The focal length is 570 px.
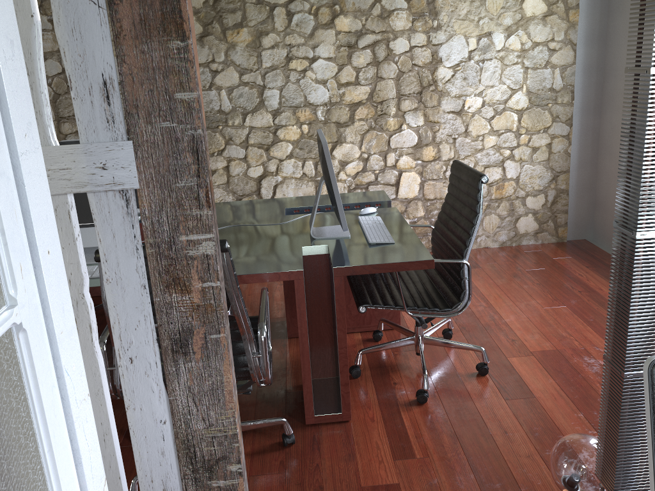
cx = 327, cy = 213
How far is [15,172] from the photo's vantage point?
1005 mm

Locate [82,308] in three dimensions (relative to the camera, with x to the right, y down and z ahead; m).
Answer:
(-0.64, 0.25, 1.48)

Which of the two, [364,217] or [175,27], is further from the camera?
[364,217]

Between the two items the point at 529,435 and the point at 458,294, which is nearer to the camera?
the point at 529,435

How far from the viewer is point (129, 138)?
4.50 feet

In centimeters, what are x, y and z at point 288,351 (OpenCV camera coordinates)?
(-22, 77, 315)

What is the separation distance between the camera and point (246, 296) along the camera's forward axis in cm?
393

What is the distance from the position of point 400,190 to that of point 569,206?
1403 millimetres

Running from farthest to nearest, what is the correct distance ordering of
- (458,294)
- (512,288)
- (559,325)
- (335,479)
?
1. (512,288)
2. (559,325)
3. (458,294)
4. (335,479)

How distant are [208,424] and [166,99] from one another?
90 cm

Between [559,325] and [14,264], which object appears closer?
[14,264]

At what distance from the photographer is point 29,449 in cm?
101

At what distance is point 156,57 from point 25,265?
57 centimetres

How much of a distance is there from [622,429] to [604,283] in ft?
8.04

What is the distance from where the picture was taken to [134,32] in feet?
4.29

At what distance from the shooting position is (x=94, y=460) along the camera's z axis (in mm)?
1233

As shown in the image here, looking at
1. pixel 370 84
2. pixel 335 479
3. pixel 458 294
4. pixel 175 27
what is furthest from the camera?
pixel 370 84

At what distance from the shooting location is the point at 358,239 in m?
2.65

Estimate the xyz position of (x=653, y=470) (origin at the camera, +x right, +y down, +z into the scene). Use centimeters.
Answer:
(68, 53, 118)

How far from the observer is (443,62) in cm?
419

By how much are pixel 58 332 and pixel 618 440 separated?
4.81ft

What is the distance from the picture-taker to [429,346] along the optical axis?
10.2 feet

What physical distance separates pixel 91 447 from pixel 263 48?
10.9 feet
